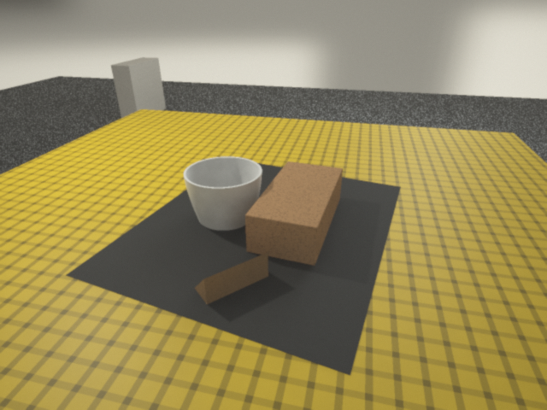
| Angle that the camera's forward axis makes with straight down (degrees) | 61 |
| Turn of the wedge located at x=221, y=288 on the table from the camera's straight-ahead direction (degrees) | 55 |
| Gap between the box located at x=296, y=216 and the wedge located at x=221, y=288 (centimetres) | 1.9 |
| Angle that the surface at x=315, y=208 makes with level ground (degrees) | 0 |
